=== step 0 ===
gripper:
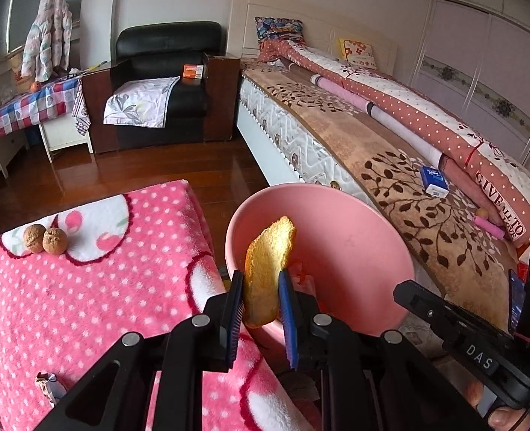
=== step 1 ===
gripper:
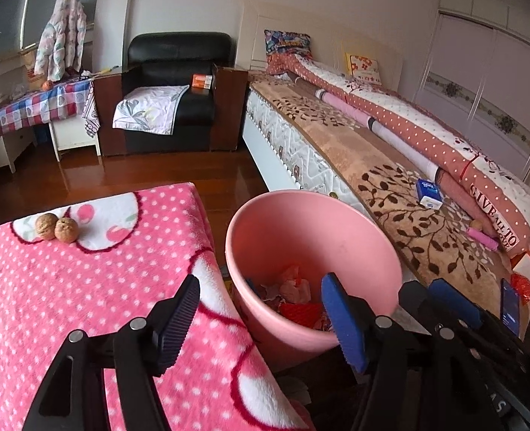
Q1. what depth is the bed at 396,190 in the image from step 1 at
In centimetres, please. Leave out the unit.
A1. 45.1

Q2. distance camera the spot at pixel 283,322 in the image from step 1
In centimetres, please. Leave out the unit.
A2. 18.2

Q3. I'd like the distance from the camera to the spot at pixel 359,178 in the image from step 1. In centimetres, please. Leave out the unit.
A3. 49.6

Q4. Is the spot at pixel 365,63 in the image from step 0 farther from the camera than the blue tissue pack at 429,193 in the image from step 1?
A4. yes

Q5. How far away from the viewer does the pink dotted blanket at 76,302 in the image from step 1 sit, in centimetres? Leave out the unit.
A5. 17.6

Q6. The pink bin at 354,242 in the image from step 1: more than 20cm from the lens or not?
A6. yes

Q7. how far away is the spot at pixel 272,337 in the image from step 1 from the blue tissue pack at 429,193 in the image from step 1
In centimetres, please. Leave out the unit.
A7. 43.6

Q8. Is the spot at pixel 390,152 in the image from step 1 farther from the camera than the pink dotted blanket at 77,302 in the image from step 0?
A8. yes

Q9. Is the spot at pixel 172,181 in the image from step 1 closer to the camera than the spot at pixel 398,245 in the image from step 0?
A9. no

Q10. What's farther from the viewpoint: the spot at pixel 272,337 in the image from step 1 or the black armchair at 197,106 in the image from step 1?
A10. black armchair at 197,106 in the image from step 1

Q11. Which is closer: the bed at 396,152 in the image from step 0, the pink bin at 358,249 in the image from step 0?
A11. pink bin

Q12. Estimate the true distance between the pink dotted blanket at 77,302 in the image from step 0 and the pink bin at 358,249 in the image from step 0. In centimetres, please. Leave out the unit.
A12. 37.8

